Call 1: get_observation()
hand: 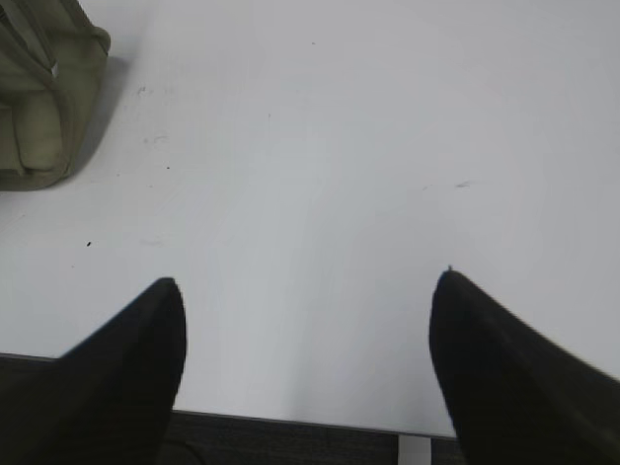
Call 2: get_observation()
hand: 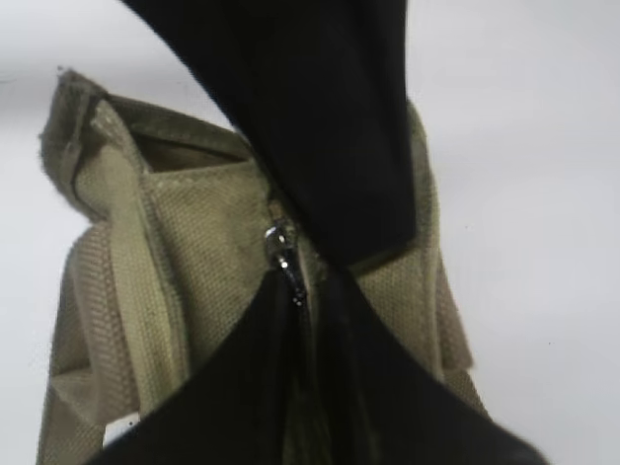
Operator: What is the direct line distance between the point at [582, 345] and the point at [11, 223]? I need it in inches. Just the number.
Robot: 14.3
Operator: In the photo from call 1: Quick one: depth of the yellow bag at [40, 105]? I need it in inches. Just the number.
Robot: 14.2
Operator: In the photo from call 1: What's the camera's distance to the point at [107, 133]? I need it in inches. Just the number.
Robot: 16.3
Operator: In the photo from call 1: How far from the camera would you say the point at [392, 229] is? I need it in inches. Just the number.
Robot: 14.5
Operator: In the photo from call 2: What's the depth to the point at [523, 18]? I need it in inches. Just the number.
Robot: 16.0
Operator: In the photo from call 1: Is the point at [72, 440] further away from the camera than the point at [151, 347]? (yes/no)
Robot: No.
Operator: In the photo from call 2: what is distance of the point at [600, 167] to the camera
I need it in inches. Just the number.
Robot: 14.3
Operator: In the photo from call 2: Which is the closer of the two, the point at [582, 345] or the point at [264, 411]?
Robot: point at [264, 411]
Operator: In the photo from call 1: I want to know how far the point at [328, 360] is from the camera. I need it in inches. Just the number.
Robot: 12.8
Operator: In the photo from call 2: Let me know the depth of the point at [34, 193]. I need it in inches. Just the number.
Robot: 12.0
